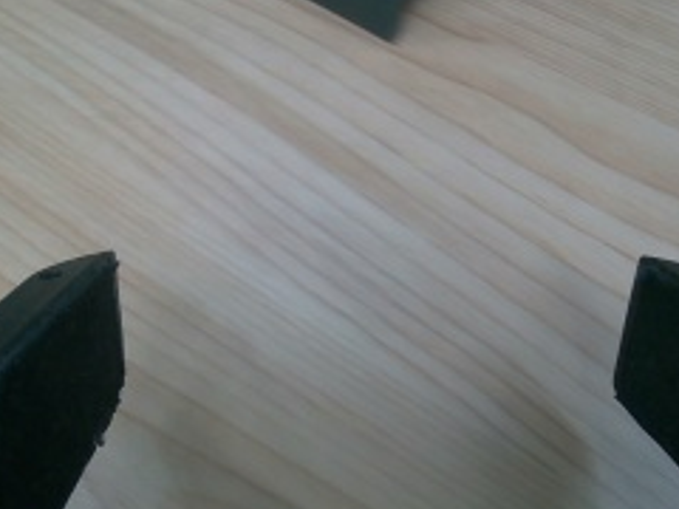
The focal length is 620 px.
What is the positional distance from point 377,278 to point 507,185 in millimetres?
38

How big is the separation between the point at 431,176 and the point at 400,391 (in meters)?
0.051

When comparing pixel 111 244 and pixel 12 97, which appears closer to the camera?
pixel 111 244

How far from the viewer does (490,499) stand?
0.348ft

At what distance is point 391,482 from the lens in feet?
0.351

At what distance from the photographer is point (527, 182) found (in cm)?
13.9

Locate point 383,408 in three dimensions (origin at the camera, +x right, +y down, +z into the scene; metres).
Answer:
(0.008, 0.028, 0.113)

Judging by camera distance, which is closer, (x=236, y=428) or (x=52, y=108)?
(x=236, y=428)

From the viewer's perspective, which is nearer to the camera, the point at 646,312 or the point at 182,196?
the point at 646,312

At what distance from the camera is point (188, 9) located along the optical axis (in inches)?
6.56

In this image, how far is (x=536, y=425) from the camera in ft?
0.369

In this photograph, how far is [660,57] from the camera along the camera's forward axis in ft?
0.523

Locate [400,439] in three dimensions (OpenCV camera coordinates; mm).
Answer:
(11, 33, 111)

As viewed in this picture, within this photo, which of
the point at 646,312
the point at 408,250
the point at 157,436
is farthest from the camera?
the point at 408,250

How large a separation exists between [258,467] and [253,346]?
23 mm

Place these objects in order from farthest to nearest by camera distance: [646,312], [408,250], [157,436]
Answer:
1. [408,250]
2. [157,436]
3. [646,312]

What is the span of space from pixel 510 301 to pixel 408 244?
0.023 meters

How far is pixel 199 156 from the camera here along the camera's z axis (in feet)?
0.465

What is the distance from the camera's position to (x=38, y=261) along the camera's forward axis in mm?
127

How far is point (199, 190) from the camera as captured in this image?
0.137m

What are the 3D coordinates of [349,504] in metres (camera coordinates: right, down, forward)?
(0.002, 0.043, 0.105)

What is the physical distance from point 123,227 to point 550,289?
9.1cm
